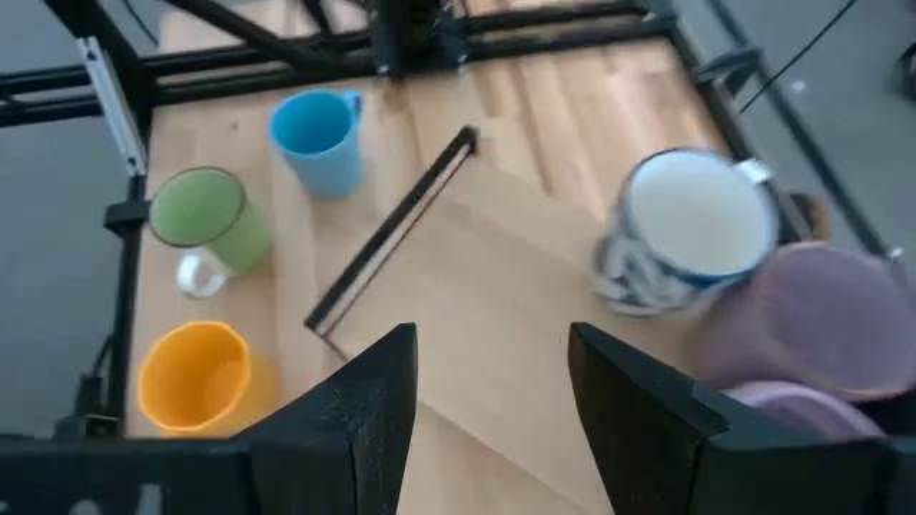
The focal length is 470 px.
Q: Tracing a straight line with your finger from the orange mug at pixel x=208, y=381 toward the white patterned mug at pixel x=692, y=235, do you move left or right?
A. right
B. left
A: A.
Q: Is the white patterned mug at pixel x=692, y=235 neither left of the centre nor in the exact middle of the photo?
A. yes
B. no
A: A.
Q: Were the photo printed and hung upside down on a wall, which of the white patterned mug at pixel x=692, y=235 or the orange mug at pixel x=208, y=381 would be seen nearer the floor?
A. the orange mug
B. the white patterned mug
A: B.
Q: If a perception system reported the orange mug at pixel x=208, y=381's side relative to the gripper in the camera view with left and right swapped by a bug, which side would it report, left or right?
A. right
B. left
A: A.
